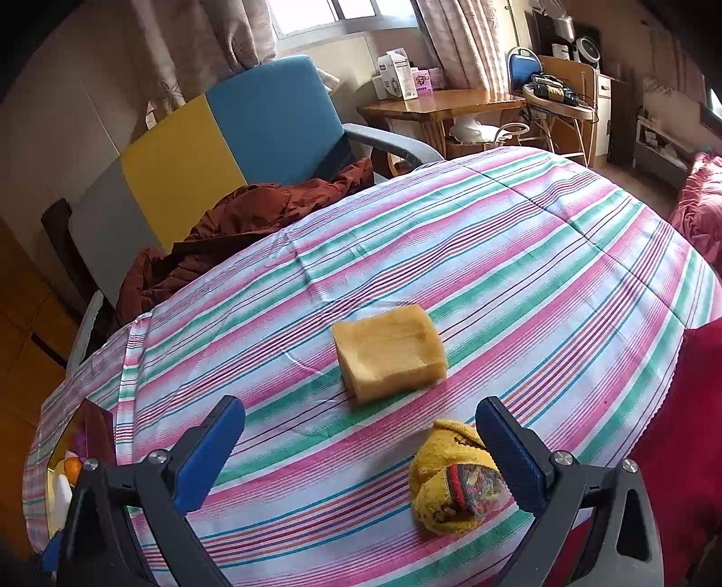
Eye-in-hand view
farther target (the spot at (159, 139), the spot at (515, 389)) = the spot at (159, 139)
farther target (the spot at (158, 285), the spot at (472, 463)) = the spot at (158, 285)
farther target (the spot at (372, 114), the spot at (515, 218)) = the spot at (372, 114)
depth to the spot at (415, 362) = 18.3 centimeters
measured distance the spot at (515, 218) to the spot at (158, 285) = 65.2 centimeters
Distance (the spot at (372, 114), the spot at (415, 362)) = 107.5 centimeters
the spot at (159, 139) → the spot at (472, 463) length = 107.7 centimeters
